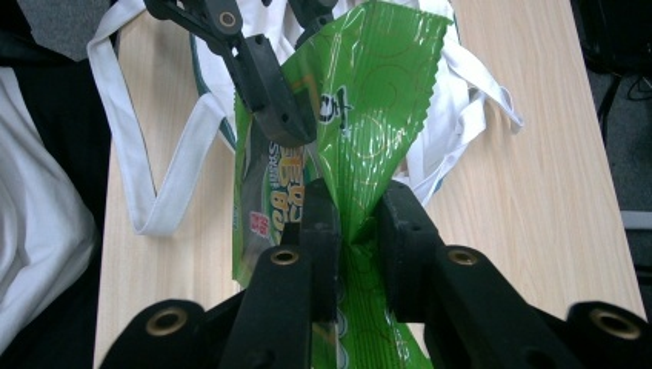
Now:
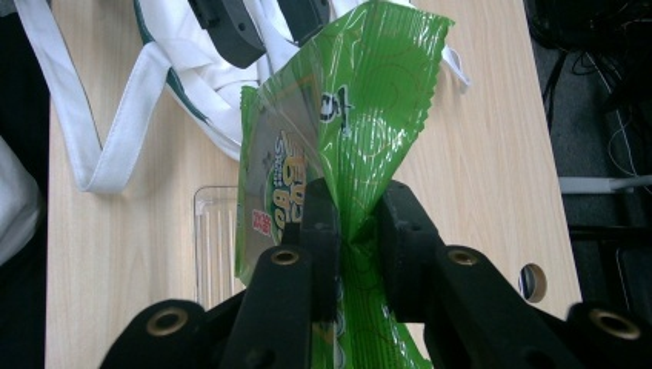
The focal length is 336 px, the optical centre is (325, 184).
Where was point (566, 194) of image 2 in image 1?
[625, 229]
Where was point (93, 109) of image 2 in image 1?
[148, 152]
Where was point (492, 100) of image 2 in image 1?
[545, 138]
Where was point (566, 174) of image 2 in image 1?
[624, 208]
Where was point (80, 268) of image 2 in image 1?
[128, 307]
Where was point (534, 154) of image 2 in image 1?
[594, 196]
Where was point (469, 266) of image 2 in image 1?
on the gripper
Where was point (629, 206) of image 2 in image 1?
out of view
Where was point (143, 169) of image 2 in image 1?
[191, 210]
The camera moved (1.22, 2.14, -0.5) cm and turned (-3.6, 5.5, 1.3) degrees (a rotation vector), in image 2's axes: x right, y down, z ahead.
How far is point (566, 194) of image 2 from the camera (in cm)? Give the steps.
Same point in image 1: (625, 229)
Lens distortion: small
With the camera's turn undone = (625, 229) rotated by (3.6, -5.5, -1.3) degrees = (571, 199)
Parallax in x = 571 - 566 = 5 px, too small to triangulate
Estimated depth ≈ 132.7 cm
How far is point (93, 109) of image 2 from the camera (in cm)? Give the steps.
Same point in image 1: (148, 152)
Lens distortion: small
With the camera's turn undone = (148, 152) rotated by (3.6, -5.5, -1.3) degrees = (102, 133)
Parallax in y = 133 - 109 = 24 px
Pixels from centre = 133 - 184 = -51 px
Depth = (focal length × move down - pixels from centre × move ahead) / parallax = (336 × 2.14 - (-51) × (-0.5)) / 24 = (719.04 - 25.5) / 24 = 693.54 / 24 = 28.9 cm
